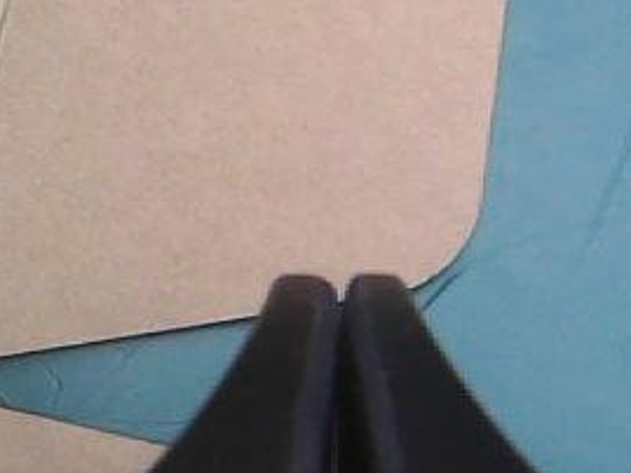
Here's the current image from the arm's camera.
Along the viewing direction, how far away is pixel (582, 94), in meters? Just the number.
0.214
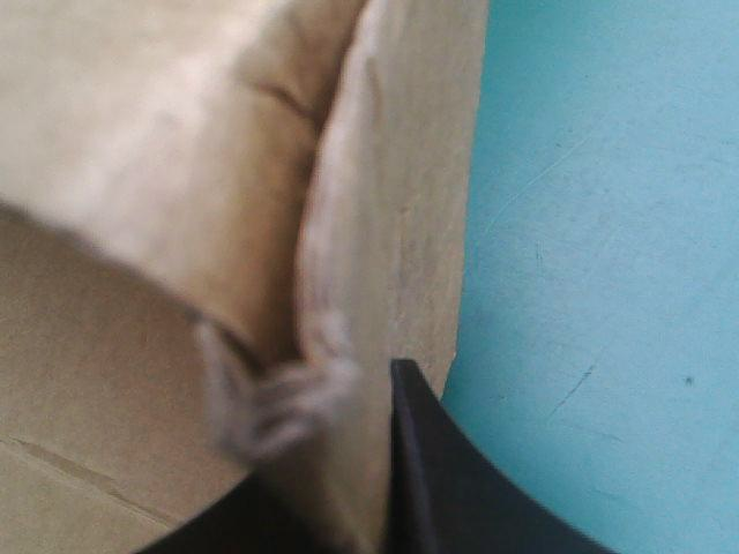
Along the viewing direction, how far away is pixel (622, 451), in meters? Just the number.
0.226
